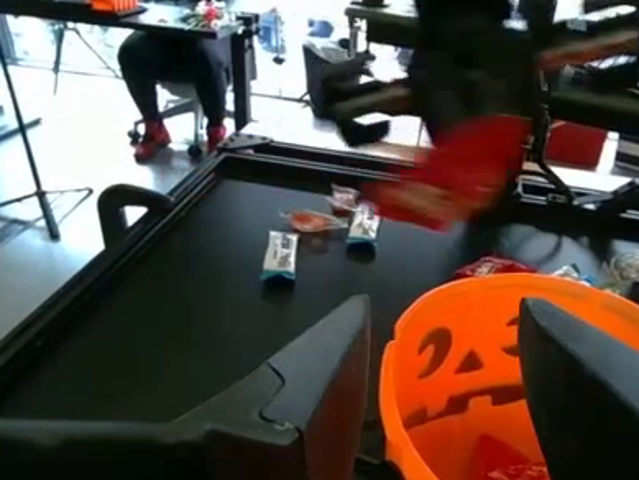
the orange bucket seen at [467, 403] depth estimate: 348 millimetres
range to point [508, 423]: 352 millimetres
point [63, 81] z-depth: 3548 millimetres
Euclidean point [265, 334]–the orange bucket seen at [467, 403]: 186 millimetres
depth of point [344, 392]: 76 millimetres
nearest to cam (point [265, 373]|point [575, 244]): Point [265, 373]
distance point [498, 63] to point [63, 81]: 3815 millimetres
